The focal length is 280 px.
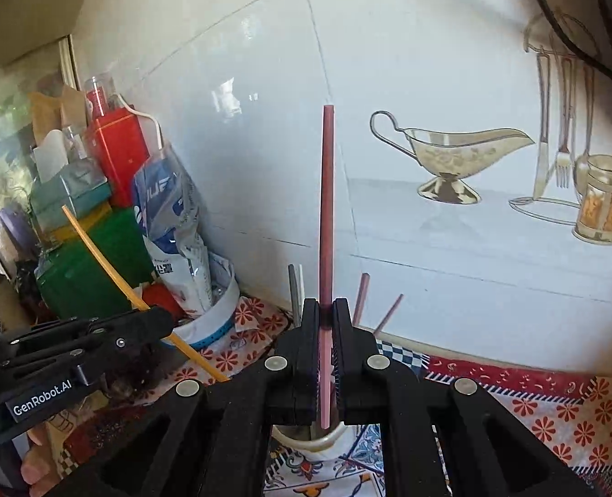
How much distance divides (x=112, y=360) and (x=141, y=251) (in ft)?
1.481

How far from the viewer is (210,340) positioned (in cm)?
44.7

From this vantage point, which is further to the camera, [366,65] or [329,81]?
[329,81]

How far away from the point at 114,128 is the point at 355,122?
1.502 feet

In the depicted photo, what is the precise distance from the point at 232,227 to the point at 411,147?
0.312 m

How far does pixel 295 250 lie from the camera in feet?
1.235

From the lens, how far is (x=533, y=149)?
0.474 ft

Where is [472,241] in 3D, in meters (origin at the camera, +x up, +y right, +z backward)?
(0.005, 0.148, -0.220)

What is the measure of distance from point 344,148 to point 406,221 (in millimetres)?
89

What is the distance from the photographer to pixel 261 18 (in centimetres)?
20.0

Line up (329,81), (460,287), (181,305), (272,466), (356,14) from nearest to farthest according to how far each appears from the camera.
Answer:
(356,14) < (329,81) < (460,287) < (272,466) < (181,305)

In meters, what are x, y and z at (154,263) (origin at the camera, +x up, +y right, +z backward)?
(-0.024, -0.218, -0.364)

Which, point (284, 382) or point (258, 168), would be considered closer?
point (284, 382)

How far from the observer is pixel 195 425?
2.30 inches

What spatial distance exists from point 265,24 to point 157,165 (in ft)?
0.797

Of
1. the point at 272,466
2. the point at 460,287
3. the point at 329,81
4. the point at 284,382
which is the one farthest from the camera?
the point at 272,466

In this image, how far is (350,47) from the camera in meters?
0.181

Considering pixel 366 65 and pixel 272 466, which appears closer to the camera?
pixel 366 65

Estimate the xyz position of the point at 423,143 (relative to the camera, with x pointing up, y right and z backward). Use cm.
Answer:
(8.3, 9.3, -19.9)

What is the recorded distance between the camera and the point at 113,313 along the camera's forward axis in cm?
44.4

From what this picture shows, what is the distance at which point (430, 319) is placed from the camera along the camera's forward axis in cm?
30.4

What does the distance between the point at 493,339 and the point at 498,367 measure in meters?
0.044

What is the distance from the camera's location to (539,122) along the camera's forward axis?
0.428 ft
